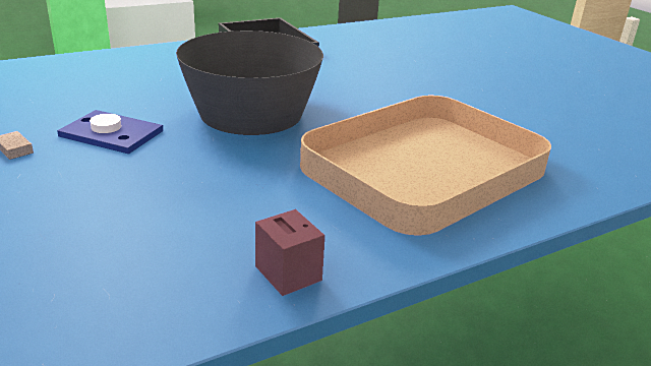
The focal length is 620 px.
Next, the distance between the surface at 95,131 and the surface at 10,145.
around 0.123 m

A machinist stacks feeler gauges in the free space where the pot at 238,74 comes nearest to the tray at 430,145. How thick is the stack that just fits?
around 0.079 m

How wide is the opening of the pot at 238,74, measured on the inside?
around 0.245 m

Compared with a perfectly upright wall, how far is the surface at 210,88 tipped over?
around 16 degrees

